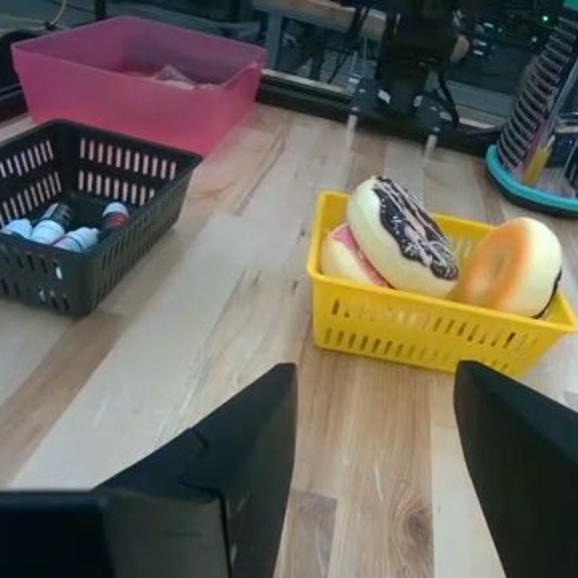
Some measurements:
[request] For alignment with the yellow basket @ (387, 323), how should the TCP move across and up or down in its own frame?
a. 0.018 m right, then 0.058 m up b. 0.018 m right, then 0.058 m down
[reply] b. 0.018 m right, then 0.058 m down
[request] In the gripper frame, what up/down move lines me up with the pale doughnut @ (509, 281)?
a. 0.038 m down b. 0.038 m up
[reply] a. 0.038 m down
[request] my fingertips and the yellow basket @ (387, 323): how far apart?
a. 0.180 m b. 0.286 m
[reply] a. 0.180 m
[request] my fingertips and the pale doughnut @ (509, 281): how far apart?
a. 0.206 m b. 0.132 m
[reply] a. 0.206 m
